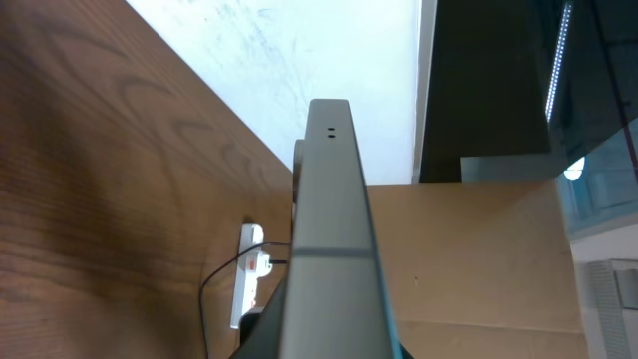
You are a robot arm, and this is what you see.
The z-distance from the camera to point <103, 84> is 369 mm.
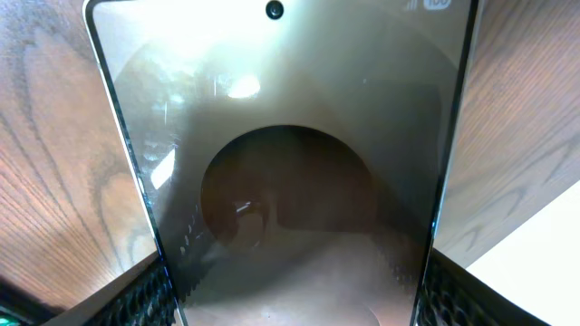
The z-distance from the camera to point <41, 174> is 217 mm.
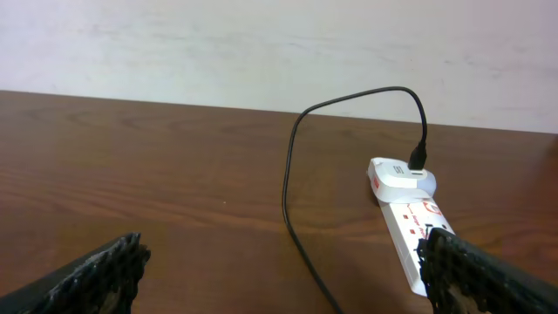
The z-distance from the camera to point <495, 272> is 63 mm.
